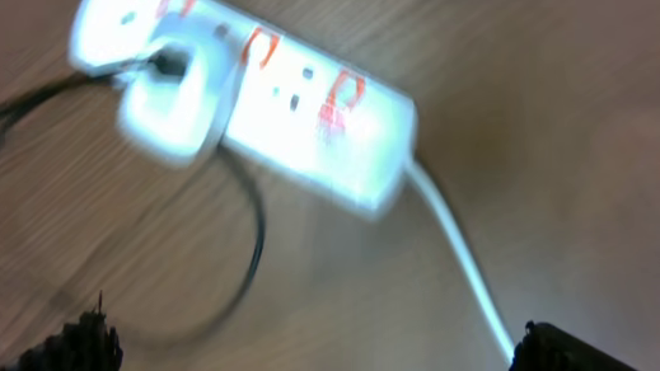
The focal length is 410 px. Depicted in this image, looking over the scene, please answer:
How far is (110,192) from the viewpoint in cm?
28.9

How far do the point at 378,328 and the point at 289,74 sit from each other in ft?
0.579

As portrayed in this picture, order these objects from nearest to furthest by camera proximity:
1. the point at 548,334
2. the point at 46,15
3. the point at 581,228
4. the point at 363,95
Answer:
1. the point at 548,334
2. the point at 363,95
3. the point at 581,228
4. the point at 46,15

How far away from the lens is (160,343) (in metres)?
0.310

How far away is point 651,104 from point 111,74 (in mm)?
326

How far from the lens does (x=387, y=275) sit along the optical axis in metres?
0.271

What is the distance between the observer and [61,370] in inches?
2.87

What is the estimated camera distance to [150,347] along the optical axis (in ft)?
1.024

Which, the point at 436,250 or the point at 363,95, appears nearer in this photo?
the point at 363,95

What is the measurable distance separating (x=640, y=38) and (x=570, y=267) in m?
0.134

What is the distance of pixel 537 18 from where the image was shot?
227 millimetres

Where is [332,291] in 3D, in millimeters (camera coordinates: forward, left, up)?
(279, -2, -72)

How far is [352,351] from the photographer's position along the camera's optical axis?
0.287 m

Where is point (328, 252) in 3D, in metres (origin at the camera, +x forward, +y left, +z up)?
(0.274, 0.001, -0.044)

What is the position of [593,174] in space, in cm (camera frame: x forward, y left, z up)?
(24.0, -15.3, 0.6)

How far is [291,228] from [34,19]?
219 mm

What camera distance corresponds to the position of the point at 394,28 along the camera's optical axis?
23.9cm

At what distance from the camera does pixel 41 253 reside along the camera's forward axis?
12.19 inches

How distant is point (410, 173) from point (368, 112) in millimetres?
45

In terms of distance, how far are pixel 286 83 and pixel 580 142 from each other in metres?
0.171

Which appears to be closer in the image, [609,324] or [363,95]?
[363,95]

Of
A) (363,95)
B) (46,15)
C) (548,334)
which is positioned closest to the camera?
(548,334)
